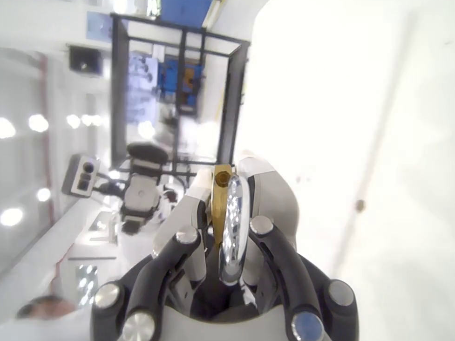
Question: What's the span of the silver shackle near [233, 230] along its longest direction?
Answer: 46 mm

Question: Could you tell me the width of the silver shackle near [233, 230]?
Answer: 10 mm

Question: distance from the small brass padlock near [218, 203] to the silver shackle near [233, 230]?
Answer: 17 mm

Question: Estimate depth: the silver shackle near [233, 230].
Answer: 88 mm

